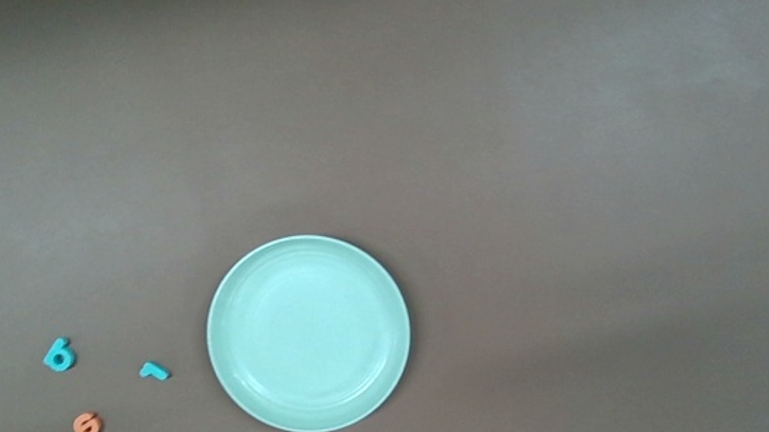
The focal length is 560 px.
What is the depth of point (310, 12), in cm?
53.5
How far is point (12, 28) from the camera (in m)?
0.534
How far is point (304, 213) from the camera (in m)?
0.560
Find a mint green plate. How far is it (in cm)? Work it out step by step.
Location: (310, 326)
Edges: (208, 334), (409, 334)
Span in the image = 409 - 208 = 201 px
Real span ≈ 20.0 cm
Depth = focal length × real span / span in the image = 560 × 20.0 / 201 = 55.7 cm
